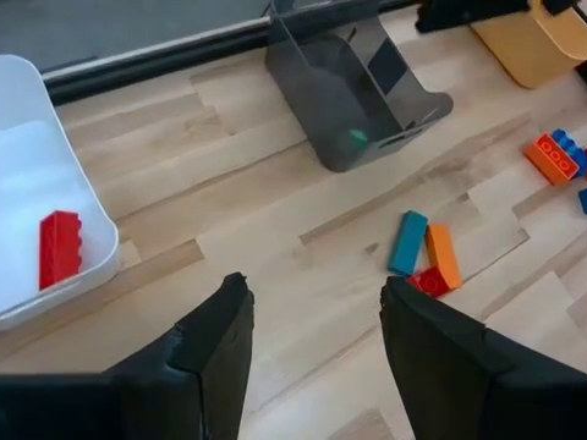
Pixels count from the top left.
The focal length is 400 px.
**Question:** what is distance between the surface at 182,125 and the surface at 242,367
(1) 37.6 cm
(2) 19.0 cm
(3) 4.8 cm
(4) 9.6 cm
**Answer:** (1) 37.6 cm

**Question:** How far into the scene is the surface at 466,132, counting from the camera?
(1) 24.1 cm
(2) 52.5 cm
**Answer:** (2) 52.5 cm

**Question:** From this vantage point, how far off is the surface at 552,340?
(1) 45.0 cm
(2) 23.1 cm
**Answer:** (1) 45.0 cm

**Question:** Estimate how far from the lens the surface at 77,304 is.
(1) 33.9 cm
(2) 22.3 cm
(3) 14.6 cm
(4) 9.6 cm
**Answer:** (1) 33.9 cm

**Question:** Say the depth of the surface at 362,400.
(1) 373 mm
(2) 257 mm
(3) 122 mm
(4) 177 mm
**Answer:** (1) 373 mm

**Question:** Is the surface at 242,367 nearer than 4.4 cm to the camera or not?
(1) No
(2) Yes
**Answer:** (1) No

